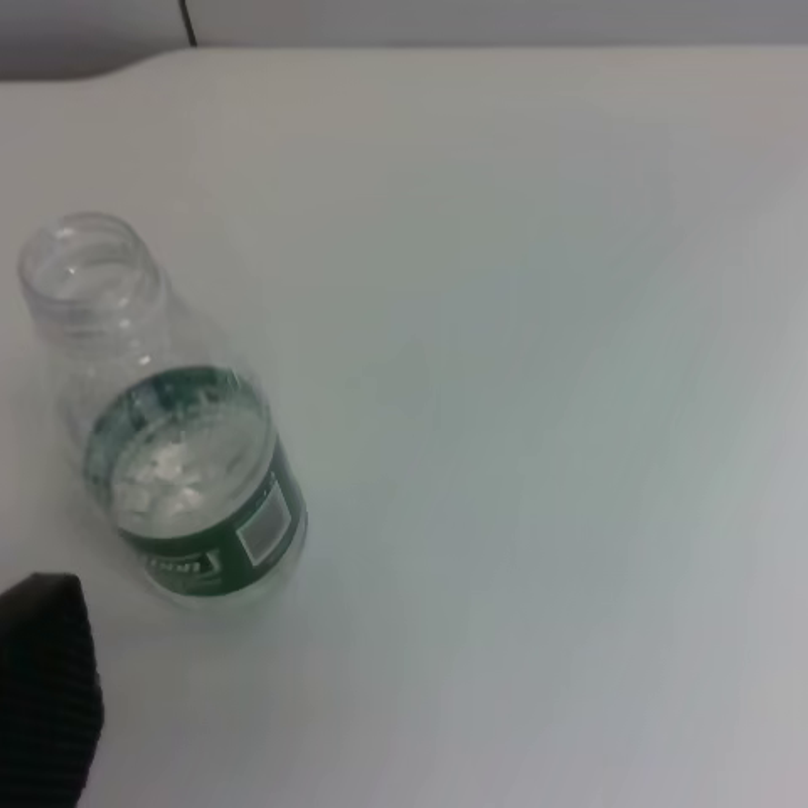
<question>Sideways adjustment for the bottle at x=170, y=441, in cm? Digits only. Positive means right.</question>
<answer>-9.1</answer>
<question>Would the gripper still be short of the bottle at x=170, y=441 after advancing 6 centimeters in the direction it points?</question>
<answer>Yes</answer>
